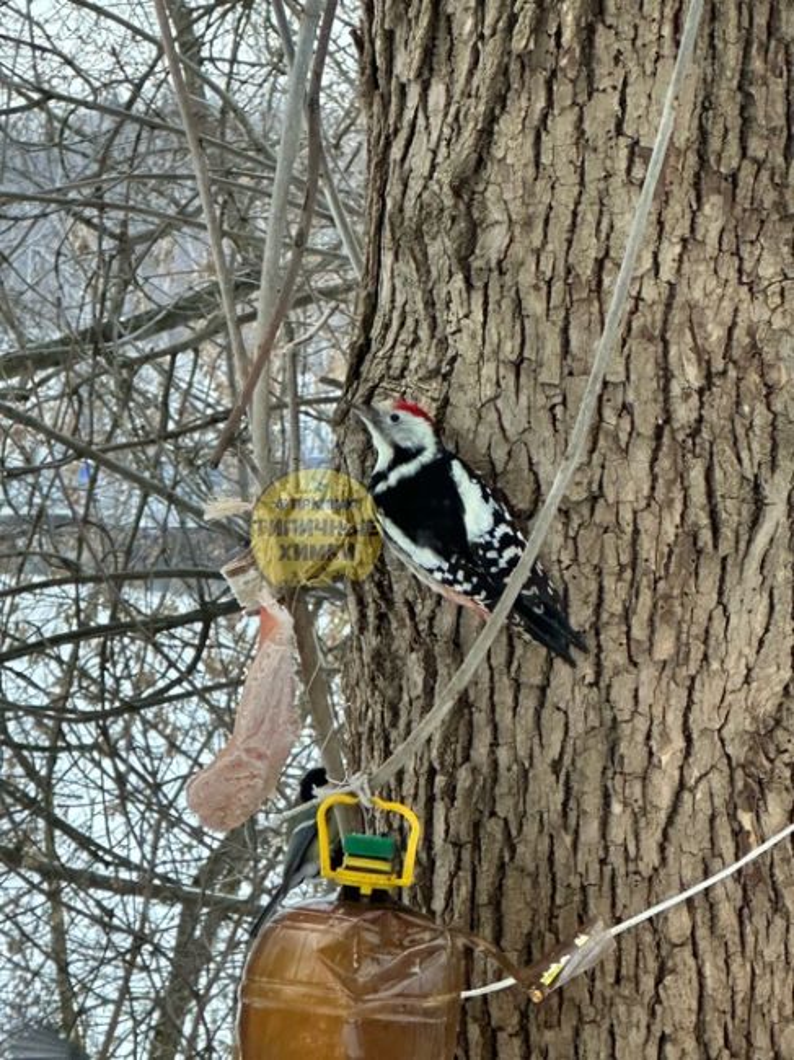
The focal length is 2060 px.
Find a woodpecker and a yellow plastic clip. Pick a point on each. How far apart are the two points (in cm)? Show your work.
Woodpecker: at (454, 524), depth ~ 142.3 cm
Yellow plastic clip: at (359, 865), depth ~ 127.6 cm
Gap in the image plane ~ 22.0 cm
Depth gap = 142.3 - 127.6 = 14.7 cm
Total distance = sqrt(gap in the image plane**2 + depth gap**2) = sqrt(22.0**2 + 14.7**2) = 26.5 cm
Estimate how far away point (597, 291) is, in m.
1.440
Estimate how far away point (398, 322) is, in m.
1.515
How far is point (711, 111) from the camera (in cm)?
142.2
